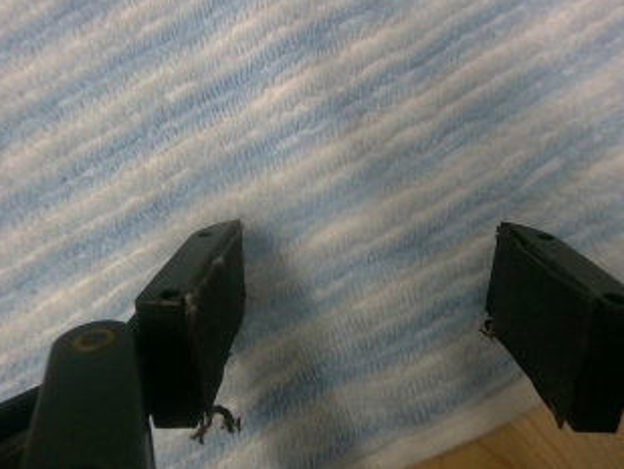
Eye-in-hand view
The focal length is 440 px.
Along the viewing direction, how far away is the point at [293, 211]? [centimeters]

About 11.3 centimeters

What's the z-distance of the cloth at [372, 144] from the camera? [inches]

About 4.4 inches

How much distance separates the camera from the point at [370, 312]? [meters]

About 0.111 meters

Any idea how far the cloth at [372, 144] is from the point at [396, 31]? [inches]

About 1.2 inches

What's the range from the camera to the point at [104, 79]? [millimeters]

About 117 millimeters

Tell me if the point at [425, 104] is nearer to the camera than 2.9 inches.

No

